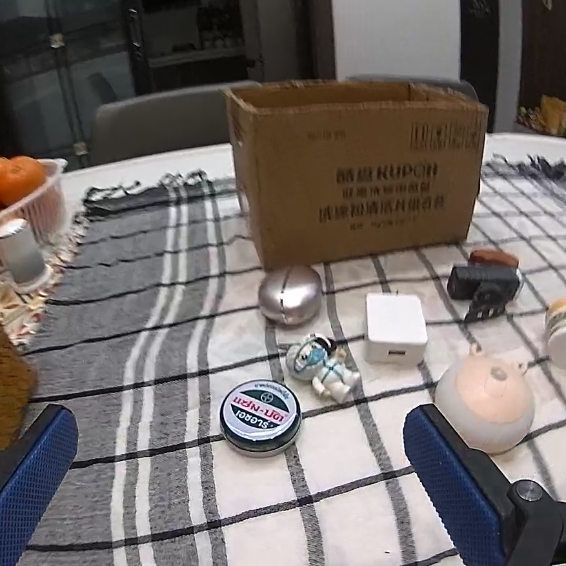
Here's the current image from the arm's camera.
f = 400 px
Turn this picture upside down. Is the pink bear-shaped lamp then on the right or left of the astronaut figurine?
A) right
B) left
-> B
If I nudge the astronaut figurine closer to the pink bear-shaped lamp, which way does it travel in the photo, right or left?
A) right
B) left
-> A
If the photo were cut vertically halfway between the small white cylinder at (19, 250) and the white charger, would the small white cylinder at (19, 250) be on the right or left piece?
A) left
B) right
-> A
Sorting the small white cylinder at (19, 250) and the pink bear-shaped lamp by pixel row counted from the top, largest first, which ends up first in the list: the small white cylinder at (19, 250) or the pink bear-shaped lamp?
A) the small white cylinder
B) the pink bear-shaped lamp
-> B
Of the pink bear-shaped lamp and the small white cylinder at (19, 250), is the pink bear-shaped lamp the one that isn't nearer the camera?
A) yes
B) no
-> B
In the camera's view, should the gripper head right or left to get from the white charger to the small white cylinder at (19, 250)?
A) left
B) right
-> A
